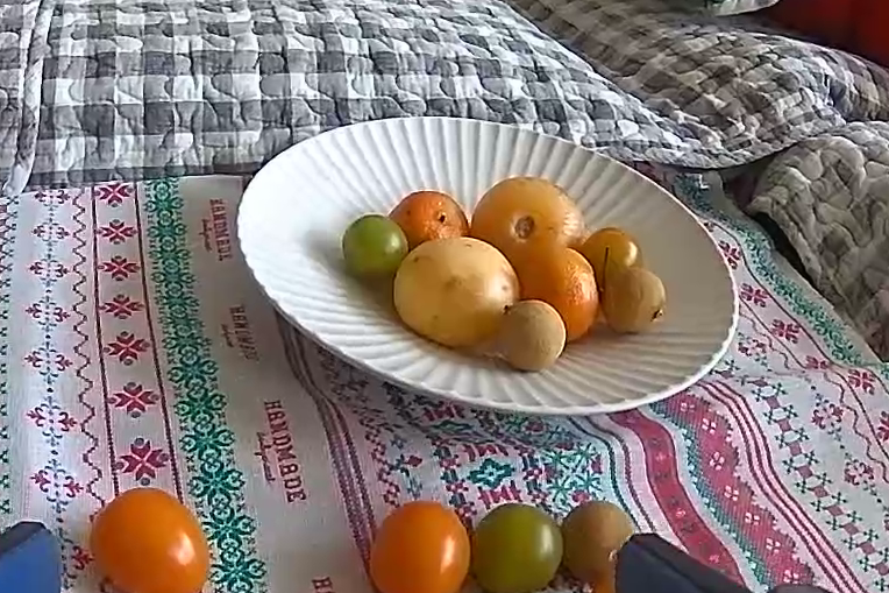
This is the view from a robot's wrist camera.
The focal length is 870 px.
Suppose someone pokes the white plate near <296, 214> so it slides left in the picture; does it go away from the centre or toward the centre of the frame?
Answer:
Away from the centre
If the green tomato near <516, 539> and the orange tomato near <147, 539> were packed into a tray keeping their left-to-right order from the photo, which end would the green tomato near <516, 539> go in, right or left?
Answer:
Right
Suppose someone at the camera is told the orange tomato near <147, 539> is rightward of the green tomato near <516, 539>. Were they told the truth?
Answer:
No
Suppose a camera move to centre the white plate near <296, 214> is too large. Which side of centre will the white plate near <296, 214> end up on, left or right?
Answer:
Right
